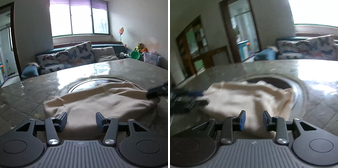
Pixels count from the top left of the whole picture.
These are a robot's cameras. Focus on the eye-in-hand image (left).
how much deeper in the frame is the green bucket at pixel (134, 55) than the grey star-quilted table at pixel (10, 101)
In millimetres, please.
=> It's 1735 mm farther away.
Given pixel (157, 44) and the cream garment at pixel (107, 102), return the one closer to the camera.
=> The cream garment at pixel (107, 102), by the look of it.
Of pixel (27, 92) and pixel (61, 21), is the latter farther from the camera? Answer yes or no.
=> Yes
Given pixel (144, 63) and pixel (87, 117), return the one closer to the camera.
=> The closer one is pixel (87, 117).
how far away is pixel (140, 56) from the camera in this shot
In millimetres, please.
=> Pixel (140, 56) sits about 1929 mm away.
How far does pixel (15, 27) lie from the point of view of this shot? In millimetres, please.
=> 1281 mm or so.
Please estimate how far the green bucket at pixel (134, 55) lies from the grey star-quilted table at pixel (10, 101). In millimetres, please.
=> My estimate is 2424 mm.
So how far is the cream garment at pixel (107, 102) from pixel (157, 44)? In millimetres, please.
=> That's roughly 2354 mm.
